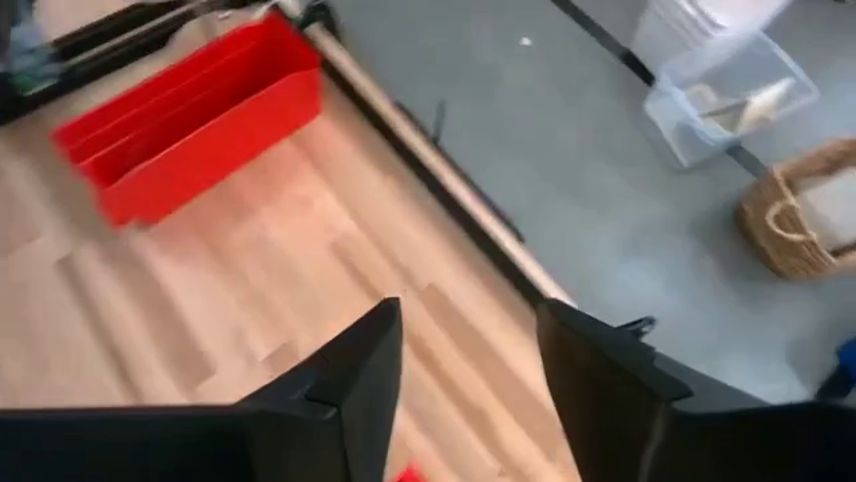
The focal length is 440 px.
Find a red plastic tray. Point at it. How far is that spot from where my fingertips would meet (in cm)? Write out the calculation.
Where the fingertips would meet: at (481, 318), depth ≈ 10.9 cm
Red plastic tray: at (141, 176), depth ≈ 45.5 cm
Ahead = object depth − fingertip depth = 45.5 − 10.9 = 34.6 cm
Right of the fingertips ≈ -32.6 cm
Down from the fingertips ≈ -9.1 cm
Total distance = √(ahead² + right² + down²) = √(34.6² + (-32.6)² + (-9.1)²) = 48.4 cm
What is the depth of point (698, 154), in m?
1.548
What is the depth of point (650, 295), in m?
1.447
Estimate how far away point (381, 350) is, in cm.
7.8
